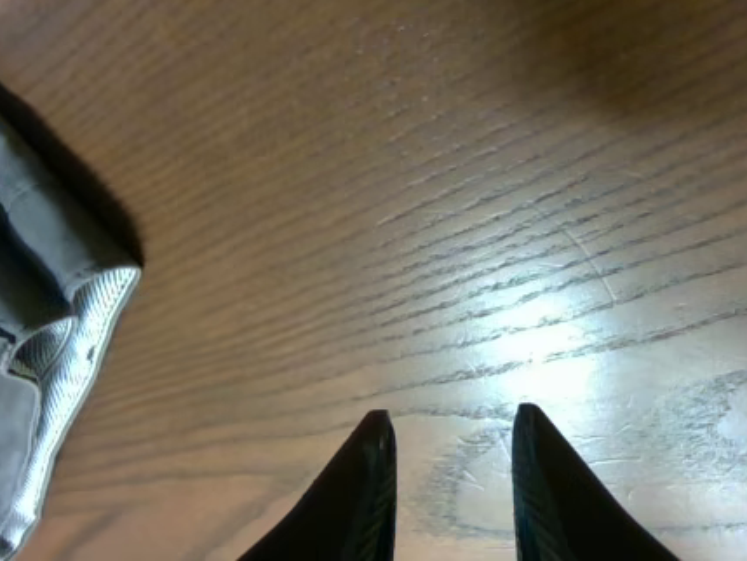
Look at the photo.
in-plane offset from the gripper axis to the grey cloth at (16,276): 15.8 centimeters left, 2.3 centimeters down
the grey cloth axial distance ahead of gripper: 10.6 centimeters
